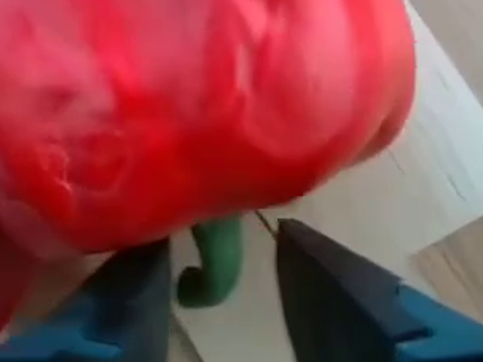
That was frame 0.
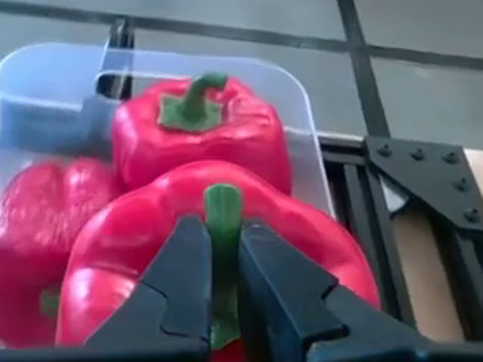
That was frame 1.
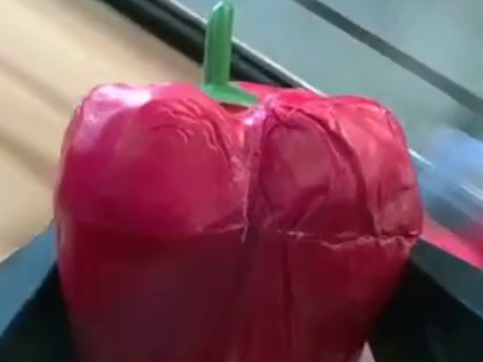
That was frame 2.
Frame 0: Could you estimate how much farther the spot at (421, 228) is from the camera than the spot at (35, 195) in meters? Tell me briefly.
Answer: 0.054 m farther.
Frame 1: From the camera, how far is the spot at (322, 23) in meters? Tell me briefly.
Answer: Close to 1.959 m.
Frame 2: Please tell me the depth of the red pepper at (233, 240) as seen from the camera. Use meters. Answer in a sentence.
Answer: The depth is 0.073 m.
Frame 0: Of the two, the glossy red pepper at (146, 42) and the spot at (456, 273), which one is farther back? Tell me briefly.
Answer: Looks like the spot at (456, 273).
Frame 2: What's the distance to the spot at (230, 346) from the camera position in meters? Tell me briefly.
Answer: About 0.080 m.
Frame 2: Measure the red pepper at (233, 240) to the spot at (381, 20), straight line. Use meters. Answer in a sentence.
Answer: The distance is about 1.990 m.
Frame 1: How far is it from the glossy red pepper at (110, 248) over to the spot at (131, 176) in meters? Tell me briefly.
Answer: Just about 0.078 m.
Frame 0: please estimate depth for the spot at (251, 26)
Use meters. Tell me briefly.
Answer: Roughly 0.071 m from the viewpoint.
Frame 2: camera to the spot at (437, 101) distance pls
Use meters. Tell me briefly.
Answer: About 1.764 m from the camera.
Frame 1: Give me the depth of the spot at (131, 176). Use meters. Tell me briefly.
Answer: Roughly 0.199 m from the viewpoint.
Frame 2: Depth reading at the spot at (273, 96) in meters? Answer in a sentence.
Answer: Its depth is about 0.082 m.
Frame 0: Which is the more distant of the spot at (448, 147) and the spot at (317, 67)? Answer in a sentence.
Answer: The farther one is the spot at (448, 147).
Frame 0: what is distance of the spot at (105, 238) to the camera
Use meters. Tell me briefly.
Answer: Roughly 0.077 m from the viewpoint.
